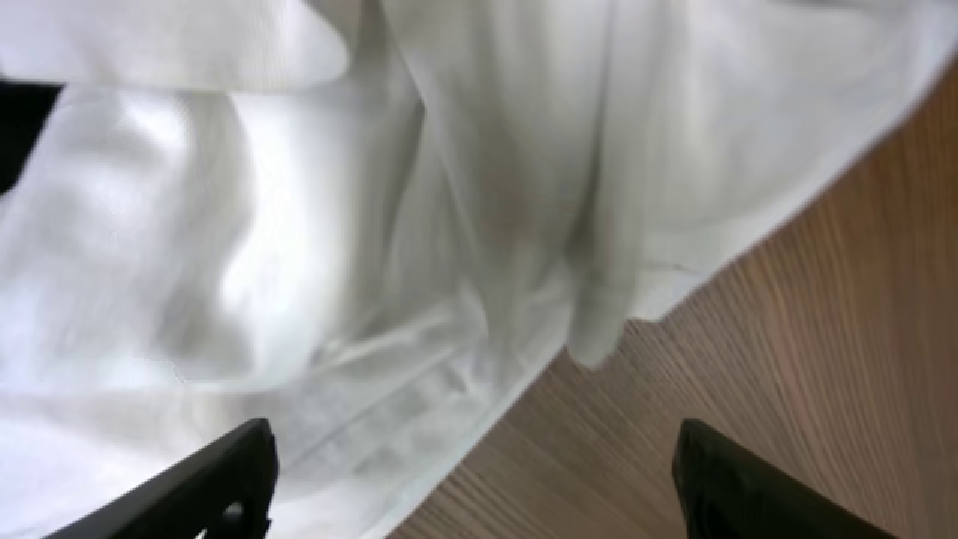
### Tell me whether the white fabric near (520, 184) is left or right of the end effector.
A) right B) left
A)

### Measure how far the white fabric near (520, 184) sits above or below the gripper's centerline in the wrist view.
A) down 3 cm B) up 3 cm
B)

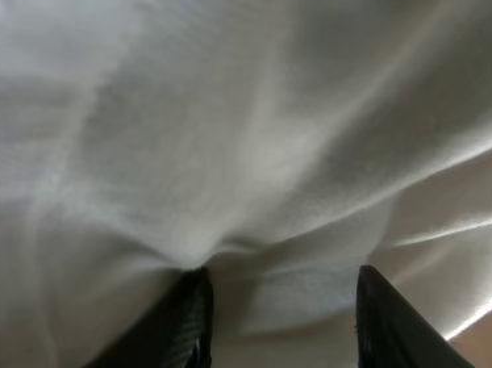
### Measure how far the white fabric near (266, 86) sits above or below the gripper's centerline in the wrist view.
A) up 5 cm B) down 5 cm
A)

